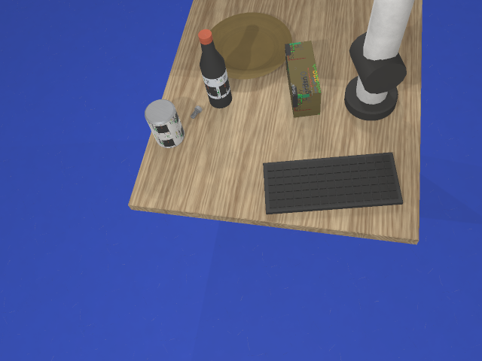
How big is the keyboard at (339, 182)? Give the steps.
Real size ≈ 29.9 cm
Edge pixels: (264, 189), (397, 178)
Apparent size = √((397 − 264)² + (189 − 178)²) = 133 px
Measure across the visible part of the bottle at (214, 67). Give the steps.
Real size ≈ 5.7 cm
Edge pixels: (201, 71), (224, 65)
Apparent size = √((224 − 201)² + (71 − 65)²) = 24 px
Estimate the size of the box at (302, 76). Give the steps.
Real size ≈ 18.6 cm
Edge pixels: (297, 42), (308, 115)
Apparent size = √((308 − 297)² + (115 − 42)²) = 74 px
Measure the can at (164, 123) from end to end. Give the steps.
Real size ≈ 12.1 cm
Edge pixels: (155, 101), (173, 146)
Apparent size = √((173 − 155)² + (146 − 101)²) = 48 px
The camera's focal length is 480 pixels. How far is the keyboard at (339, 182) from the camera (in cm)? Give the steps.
Distance from the camera = focal length × real size ÷ apparent size = 480 × 29.9 ÷ 133 = 107.9 cm
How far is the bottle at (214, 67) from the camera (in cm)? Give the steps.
Distance from the camera = focal length × real size ÷ apparent size = 480 × 5.7 ÷ 24 = 114.0 cm
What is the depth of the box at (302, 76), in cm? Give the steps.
Distance from the camera = focal length × real size ÷ apparent size = 480 × 18.6 ÷ 74 = 120.6 cm
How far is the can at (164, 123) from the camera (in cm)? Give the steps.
Distance from the camera = focal length × real size ÷ apparent size = 480 × 12.1 ÷ 48 = 121.0 cm
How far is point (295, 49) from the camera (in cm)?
120.5
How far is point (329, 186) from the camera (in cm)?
109.3
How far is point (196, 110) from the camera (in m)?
1.244
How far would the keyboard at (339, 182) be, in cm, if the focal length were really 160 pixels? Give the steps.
Distance from the camera = focal length × real size ÷ apparent size = 160 × 29.9 ÷ 133 = 36.0 cm
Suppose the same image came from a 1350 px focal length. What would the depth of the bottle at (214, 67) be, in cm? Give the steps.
Distance from the camera = focal length × real size ÷ apparent size = 1350 × 5.7 ÷ 24 = 320.6 cm
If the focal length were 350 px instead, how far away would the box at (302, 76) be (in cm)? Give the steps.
Distance from the camera = focal length × real size ÷ apparent size = 350 × 18.6 ÷ 74 = 88.0 cm
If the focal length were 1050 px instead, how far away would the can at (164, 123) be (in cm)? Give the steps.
Distance from the camera = focal length × real size ÷ apparent size = 1050 × 12.1 ÷ 48 = 264.7 cm
